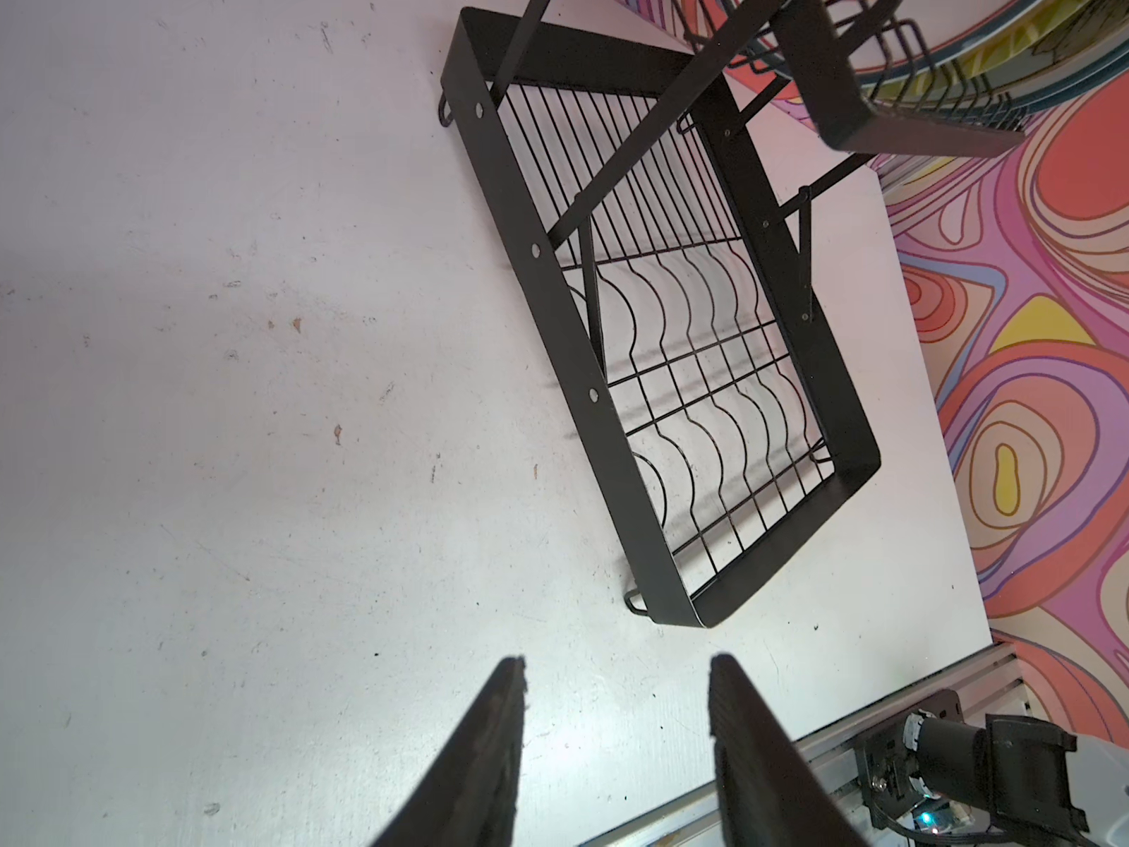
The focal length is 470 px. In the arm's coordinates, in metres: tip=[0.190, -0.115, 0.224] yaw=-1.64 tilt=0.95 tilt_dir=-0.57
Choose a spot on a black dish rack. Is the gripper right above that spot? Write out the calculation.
Black dish rack: at (706, 382)
Going straight down, the gripper lands at: (397, 627)
Offset right in the image ≈ 0.236 m
Offset up in the image ≈ 0.184 m
Image right, in the arm's axes = (cos(yaw), sin(yaw)) = (cos(-1.64), sin(-1.64)) = (-0.069, -0.998)
Image up, in the arm's axes = (-sin(yaw), cos(yaw)) = (0.998, -0.069)
Move = offset right · image right + offset up · image up = 0.236 · (-0.069, -0.998) + 0.184 · (0.998, -0.069) = (0.167, -0.248) m
Goal = tip + move = (0.190, -0.115) + (0.167, -0.248) = (0.357, -0.363) m
Distance to move = √(0.167² + (-0.248)²) = 0.299 m
Lined up (within 0.02 m)? 0.299 ≥ 0.02, so no
